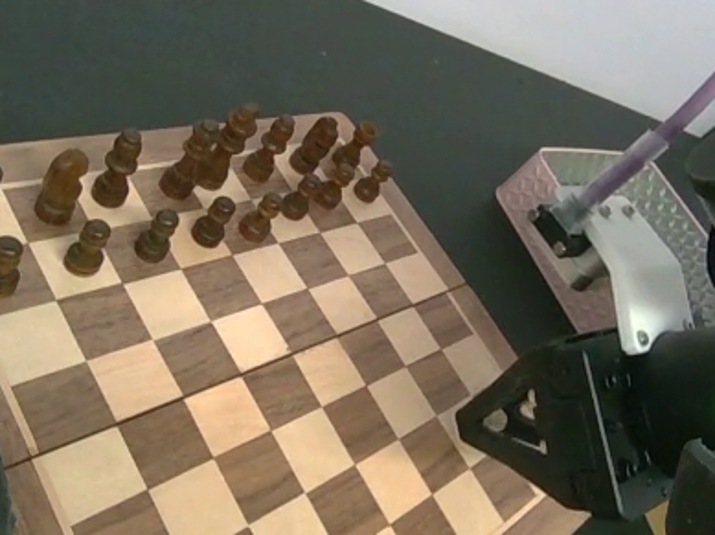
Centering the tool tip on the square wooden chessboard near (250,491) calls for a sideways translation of 4 cm left.
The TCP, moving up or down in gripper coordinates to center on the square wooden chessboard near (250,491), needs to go 15 cm down.
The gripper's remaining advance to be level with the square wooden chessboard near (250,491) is 15 cm.
